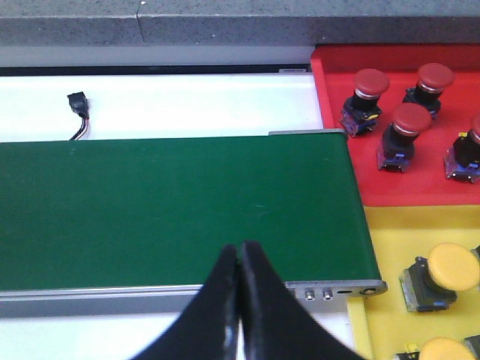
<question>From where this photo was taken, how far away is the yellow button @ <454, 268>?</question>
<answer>roughly 28 centimeters</answer>
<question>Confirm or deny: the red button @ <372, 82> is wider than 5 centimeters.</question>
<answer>no</answer>
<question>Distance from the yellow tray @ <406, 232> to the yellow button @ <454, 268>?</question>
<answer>roughly 10 centimeters</answer>
